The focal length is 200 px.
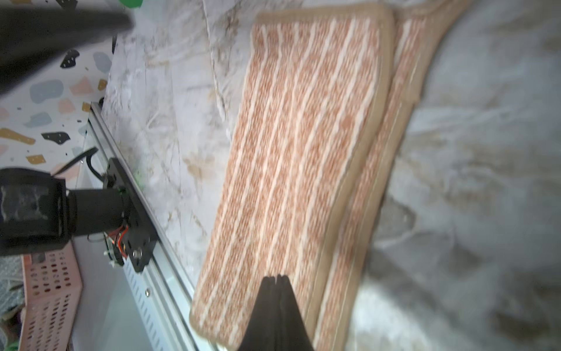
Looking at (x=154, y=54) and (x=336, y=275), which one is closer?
(x=336, y=275)

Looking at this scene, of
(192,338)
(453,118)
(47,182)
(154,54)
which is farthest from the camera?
(154,54)

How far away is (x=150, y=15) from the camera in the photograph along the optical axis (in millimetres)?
300

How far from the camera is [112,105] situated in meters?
0.383

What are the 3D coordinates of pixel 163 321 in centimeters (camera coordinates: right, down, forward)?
(-14.2, 17.2, 24.6)

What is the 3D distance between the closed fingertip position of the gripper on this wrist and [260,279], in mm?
72

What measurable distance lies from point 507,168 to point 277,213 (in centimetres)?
12.7

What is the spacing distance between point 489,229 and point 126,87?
1.559 ft

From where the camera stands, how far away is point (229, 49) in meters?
0.196

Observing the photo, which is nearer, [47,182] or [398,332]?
[398,332]

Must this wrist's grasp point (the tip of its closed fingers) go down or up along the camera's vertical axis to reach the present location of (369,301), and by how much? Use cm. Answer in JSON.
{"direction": "down", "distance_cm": 2.1}

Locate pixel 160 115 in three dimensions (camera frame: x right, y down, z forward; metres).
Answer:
(-0.161, -0.075, 0.273)

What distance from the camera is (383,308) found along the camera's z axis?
0.114m

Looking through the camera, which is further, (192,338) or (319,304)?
(192,338)

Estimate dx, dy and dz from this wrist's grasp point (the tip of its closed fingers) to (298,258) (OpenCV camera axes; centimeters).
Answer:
(1.6, 0.6, 4.6)

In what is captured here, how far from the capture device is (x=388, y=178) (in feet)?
0.376

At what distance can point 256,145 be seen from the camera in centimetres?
17.1

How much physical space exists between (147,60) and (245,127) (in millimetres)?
244

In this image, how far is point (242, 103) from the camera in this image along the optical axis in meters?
0.183

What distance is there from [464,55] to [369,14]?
0.058m

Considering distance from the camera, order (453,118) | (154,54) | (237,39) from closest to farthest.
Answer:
(453,118) < (237,39) < (154,54)

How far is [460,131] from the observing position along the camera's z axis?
0.098 m

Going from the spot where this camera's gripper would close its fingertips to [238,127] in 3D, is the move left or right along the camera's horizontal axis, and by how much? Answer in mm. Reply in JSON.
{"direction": "left", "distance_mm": 36}

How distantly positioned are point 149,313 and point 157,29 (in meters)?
0.372

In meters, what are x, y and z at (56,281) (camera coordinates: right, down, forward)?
(-0.475, 0.218, 0.424)

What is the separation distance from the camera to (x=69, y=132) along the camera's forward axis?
46.4 centimetres

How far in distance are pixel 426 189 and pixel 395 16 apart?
95mm
